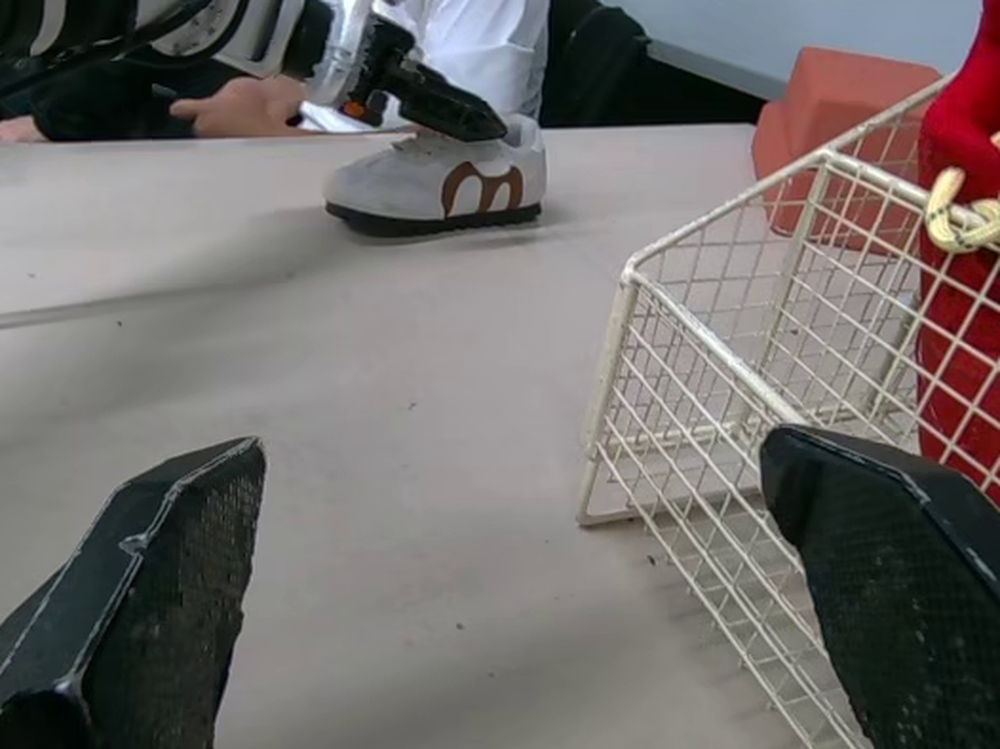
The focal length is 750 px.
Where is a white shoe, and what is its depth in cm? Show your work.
Position in the image: (432, 185)
Edge pixels: (328, 203), (545, 165)
Size in the image = sqrt((545 - 328)^2 + (203 - 165)^2) = 220 px
True size: about 14.4 cm
Depth = focal length * true size / size in the image = 750 * 14.4 / 220 = 49.1 cm
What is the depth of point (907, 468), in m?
0.075
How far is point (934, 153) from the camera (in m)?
0.184
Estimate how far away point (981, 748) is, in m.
0.063
